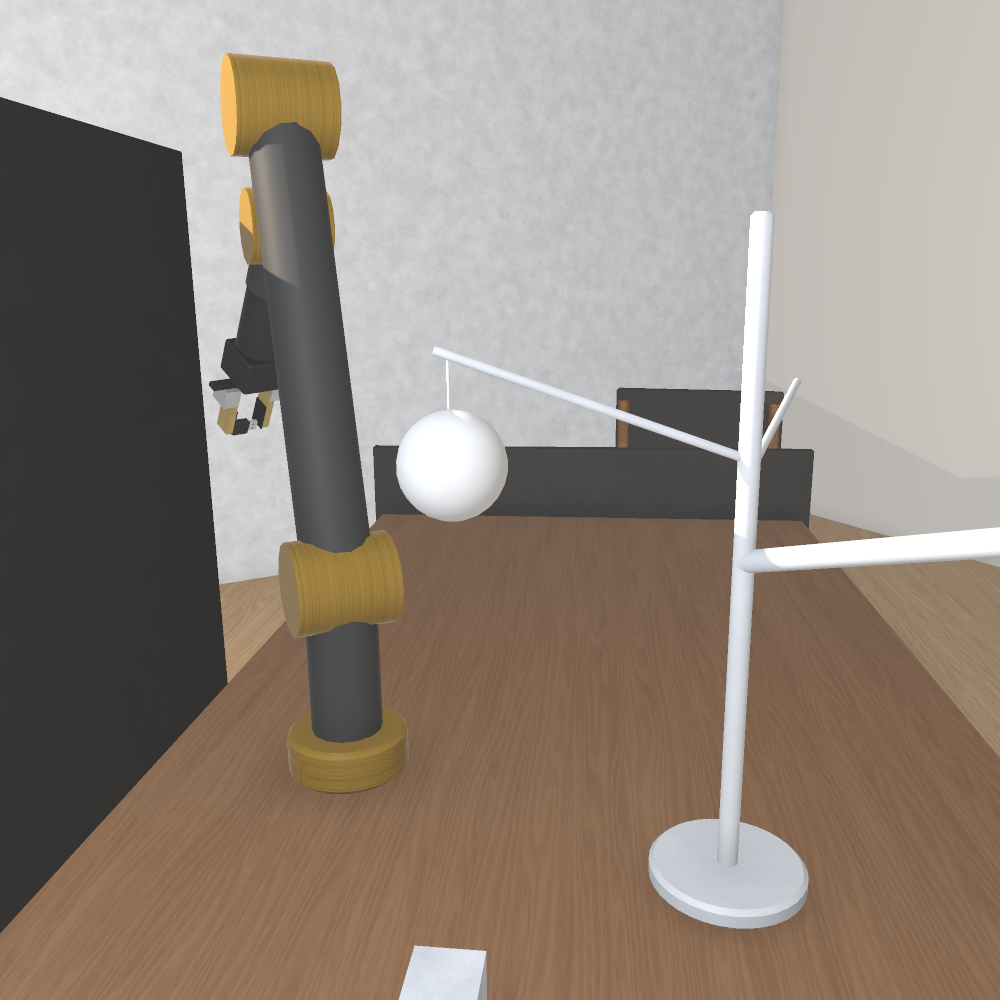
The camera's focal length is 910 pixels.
> If I'm looking through this camera, how far away is the ball at x=451, y=465?
50.0cm
> Find the depth of the surface at x=74, y=129.
116.6cm
> Which is closer to the camera if you compare the surface at x=886, y=240 and the surface at x=317, y=207?
the surface at x=317, y=207
